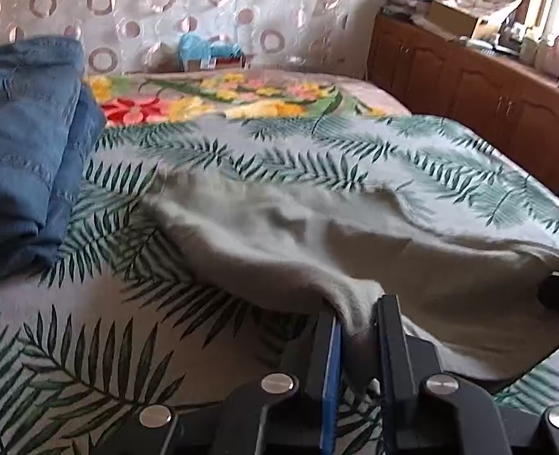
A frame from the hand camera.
From the viewpoint of this shot, is point x=333, y=107 under 0.6 m away?
[a] No [b] Yes
a
Let me know the depth of point x=192, y=0.
[a] 0.49 m [b] 1.74 m [c] 0.92 m
b
From this vantage point, how far off is point x=360, y=180?
[a] 0.39 m [b] 0.26 m
a
How far back from the lens is point x=377, y=44?
[a] 2.06 m [b] 1.03 m [c] 0.52 m [d] 4.10 m
a
Is point x=494, y=164 or point x=149, y=53 the nearer one?
[a] point x=149, y=53 [b] point x=494, y=164
b
what depth is point x=549, y=25 at
[a] 1.43 m [b] 4.40 m [c] 2.51 m
a
